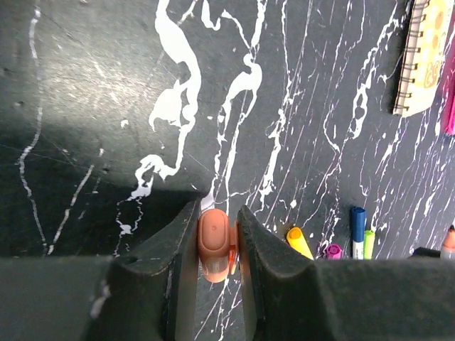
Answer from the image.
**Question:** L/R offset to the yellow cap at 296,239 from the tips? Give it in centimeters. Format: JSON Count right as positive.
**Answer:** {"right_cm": 5.7}

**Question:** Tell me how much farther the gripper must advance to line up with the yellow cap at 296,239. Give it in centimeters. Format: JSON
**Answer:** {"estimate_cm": 1.4}

